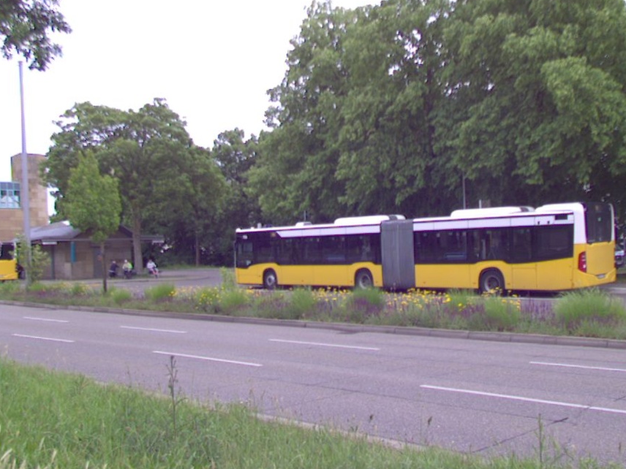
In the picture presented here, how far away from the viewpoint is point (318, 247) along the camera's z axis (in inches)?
1359

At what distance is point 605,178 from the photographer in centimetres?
2926

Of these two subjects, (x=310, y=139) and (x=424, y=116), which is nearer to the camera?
(x=424, y=116)

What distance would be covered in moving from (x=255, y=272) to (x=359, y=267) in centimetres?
666

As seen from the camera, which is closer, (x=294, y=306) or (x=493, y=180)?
(x=294, y=306)

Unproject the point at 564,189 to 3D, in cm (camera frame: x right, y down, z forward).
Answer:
(1009, -173, 2930)

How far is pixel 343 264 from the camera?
1214 inches

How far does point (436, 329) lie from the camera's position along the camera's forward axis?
645 inches

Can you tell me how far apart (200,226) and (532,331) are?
6445 cm

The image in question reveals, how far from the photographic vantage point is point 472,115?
28699 mm

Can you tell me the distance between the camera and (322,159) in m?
37.6

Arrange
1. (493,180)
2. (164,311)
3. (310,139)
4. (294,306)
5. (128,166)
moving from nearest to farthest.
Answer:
(294,306)
(164,311)
(493,180)
(310,139)
(128,166)

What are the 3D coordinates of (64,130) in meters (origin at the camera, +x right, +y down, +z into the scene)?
(-17.60, -7.16, 52.00)

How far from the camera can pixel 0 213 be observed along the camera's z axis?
6874cm

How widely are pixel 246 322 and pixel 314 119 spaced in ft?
71.8

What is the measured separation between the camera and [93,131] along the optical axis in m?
50.5

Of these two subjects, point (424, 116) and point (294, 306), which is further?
point (424, 116)

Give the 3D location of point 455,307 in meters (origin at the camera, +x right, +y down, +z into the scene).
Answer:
(3.41, 1.71, 17.34)

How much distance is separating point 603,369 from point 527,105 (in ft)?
60.0

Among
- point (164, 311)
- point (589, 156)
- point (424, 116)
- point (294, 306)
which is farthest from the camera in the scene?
point (424, 116)

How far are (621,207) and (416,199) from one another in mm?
9130

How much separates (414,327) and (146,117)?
4182cm

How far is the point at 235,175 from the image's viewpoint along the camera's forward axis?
77779 mm
